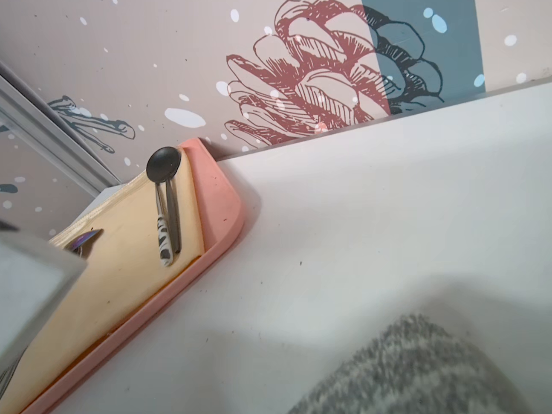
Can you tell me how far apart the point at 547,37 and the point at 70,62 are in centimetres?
47.2

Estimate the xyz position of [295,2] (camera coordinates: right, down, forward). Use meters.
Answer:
(0.017, -0.154, 0.223)

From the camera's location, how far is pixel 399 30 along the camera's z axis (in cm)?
20.9

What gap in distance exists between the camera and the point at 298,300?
5.94 inches

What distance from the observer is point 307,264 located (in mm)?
165

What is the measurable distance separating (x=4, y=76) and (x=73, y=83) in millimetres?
128

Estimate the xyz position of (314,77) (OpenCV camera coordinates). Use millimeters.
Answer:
(38, -113, 261)

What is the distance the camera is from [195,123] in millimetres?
355

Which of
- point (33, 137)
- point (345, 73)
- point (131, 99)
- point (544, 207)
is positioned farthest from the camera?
point (33, 137)

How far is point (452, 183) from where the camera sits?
0.535 feet

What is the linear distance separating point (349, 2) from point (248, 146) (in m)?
0.184

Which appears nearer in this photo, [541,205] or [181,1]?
[541,205]

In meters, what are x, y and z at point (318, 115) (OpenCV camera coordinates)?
(0.045, -0.088, 0.288)

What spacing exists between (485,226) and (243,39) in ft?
0.786

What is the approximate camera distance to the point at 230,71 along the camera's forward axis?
0.945 ft

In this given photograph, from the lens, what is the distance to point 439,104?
0.223 meters

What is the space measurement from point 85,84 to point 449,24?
1.362 ft

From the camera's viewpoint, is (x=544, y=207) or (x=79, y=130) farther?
(x=79, y=130)

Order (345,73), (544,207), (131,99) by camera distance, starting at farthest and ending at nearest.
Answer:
(131,99)
(345,73)
(544,207)

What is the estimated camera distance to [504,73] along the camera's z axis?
0.178 m

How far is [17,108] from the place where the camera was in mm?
443

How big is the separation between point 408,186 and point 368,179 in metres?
0.033

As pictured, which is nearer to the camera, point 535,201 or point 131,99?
point 535,201
